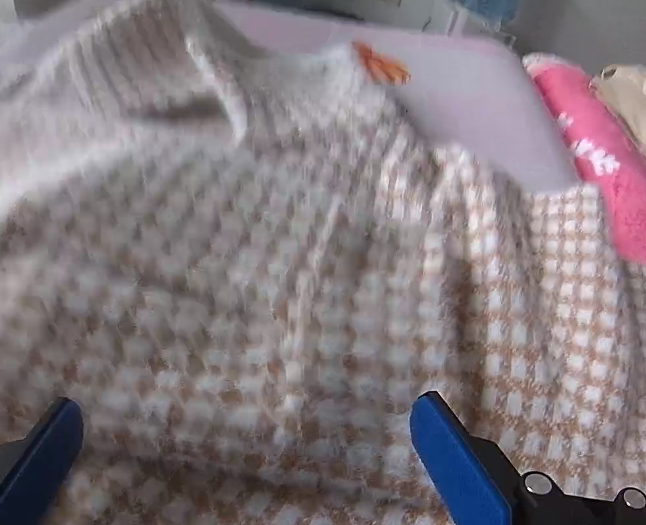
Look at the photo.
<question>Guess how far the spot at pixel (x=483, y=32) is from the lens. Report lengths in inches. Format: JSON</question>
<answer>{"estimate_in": 48.2}</answer>
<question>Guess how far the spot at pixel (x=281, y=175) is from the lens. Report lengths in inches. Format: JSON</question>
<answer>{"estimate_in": 7.7}</answer>
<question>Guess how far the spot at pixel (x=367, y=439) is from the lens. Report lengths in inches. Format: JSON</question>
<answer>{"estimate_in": 5.3}</answer>
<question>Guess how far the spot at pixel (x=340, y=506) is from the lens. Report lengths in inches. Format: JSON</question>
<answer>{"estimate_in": 4.7}</answer>
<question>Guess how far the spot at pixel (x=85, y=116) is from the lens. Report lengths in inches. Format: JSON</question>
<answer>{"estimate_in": 8.0}</answer>
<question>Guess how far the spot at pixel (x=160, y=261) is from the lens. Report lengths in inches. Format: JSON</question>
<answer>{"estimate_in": 6.0}</answer>
